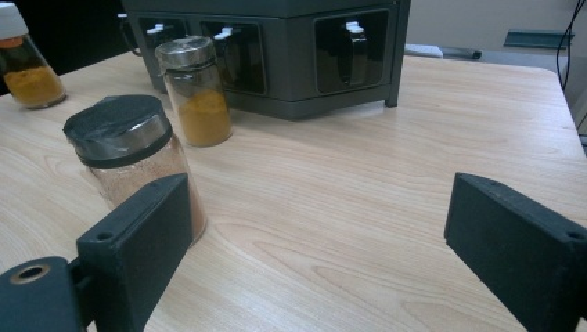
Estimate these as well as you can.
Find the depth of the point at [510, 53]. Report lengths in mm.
1396 mm

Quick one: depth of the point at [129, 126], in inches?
6.7 in

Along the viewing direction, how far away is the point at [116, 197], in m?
0.193 m

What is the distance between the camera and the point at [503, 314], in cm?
17.8 cm

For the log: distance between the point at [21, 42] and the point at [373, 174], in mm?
548 mm

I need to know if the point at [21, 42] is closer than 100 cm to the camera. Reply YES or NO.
YES

